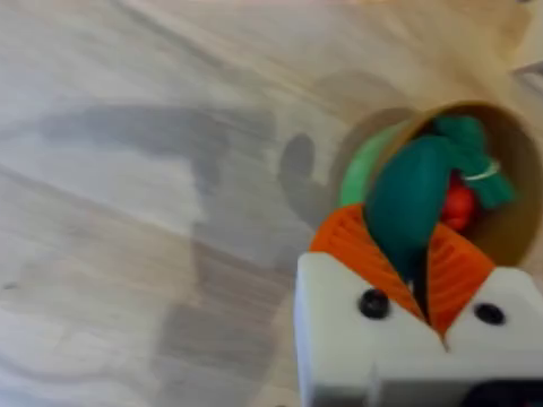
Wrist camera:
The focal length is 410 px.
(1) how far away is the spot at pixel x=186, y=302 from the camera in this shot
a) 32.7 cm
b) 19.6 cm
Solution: a
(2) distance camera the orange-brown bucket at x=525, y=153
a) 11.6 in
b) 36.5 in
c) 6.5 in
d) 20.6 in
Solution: a
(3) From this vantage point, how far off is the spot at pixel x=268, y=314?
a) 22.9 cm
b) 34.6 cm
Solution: b
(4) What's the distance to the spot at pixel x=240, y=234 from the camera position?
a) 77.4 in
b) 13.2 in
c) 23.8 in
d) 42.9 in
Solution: b
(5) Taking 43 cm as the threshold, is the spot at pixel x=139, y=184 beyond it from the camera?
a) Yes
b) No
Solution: b
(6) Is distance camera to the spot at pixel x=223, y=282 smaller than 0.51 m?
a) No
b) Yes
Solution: b
